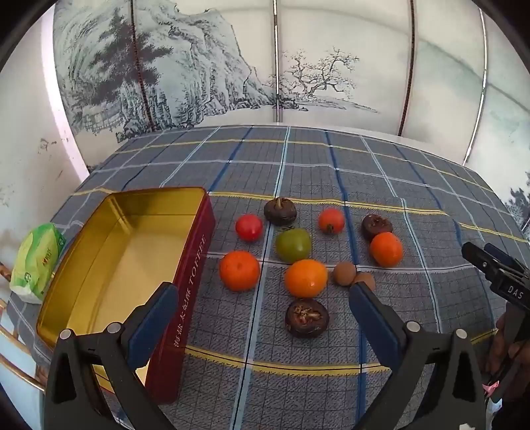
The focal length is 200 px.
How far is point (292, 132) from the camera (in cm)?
49.7
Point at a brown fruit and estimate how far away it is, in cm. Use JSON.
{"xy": [344, 272], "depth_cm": 18.4}
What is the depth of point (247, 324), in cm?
17.0
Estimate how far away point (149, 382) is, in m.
0.089
